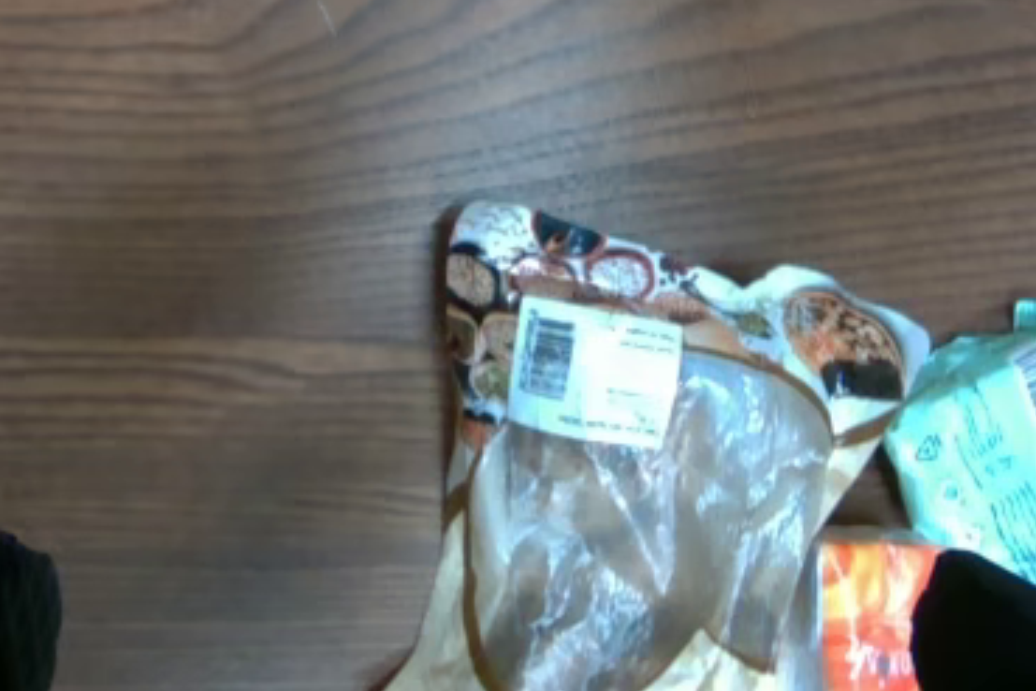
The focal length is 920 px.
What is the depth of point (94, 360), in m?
0.30
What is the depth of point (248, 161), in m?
0.30
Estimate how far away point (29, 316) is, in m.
0.30
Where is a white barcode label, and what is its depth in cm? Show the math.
Pixel: (596, 358)
Endpoints: (515, 359), (675, 390)
Size in pixels = √((675 - 515)² + (390 - 359)²) = 163 px
Real size ≈ 4.8 cm
Depth = focal length × real size / size in pixels = 920 × 4.8 / 163 = 27.1 cm
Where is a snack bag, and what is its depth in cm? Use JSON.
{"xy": [1020, 484], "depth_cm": 31.3}
